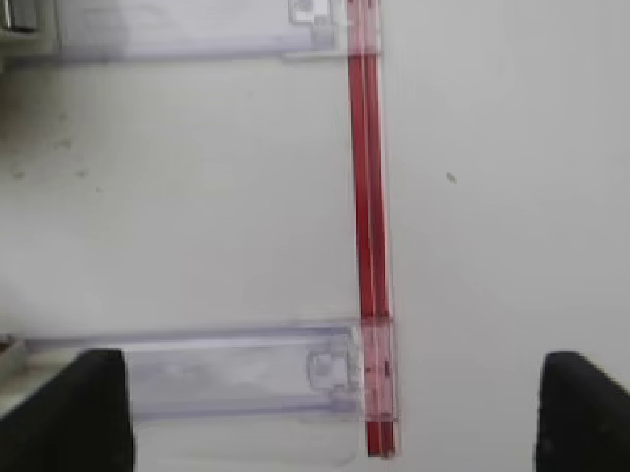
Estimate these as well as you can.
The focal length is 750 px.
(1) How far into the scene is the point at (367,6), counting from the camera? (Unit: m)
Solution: 0.262 m
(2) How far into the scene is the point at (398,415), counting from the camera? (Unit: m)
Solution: 0.282 m
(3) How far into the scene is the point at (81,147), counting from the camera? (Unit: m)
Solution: 0.275 m
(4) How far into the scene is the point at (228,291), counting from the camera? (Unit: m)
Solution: 0.279 m
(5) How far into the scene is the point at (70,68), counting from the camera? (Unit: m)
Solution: 0.271 m
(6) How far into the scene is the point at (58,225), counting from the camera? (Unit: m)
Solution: 0.279 m
